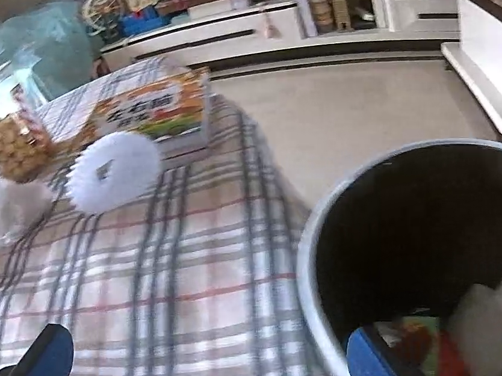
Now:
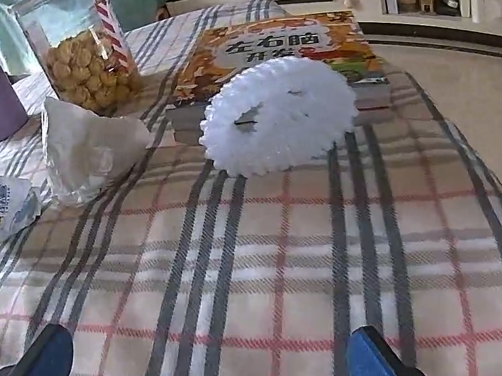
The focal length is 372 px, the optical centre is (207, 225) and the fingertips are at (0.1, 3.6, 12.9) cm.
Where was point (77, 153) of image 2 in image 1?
[4, 211]
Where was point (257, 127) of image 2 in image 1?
[109, 179]
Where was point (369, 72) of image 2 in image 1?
[193, 123]
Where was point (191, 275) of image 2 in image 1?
[65, 277]
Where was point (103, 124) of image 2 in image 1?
[19, 190]
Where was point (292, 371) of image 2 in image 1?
[110, 322]
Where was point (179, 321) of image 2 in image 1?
[57, 303]
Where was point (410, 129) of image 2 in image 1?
[213, 162]
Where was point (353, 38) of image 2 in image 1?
[196, 94]
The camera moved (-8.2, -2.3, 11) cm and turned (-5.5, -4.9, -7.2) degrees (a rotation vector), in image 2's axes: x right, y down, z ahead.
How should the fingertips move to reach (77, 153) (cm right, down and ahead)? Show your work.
Match in image 1: (4, 211)
Lens distortion: too large to triangulate
Depth: about 23.2 cm
Right of the camera: about -8.6 cm
Down from the camera: about -4.7 cm
Offset = (right, down, depth) - fingertips = (-8.6, -4.7, 23.2) - (0.1, 3.6, 12.9) = (-8.7, -8.3, 10.3) cm
Between the fingers? no
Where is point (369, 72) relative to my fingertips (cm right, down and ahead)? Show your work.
Match in image 1: (193, 123)
Lens distortion: too large to triangulate
Depth: about 22.2 cm
Right of the camera: about 11.1 cm
Down from the camera: about -10.5 cm
Offset = (right, down, depth) - fingertips = (11.1, -10.5, 22.2) - (0.1, 3.6, 12.9) = (11.0, -14.1, 9.3) cm
Between the fingers? no
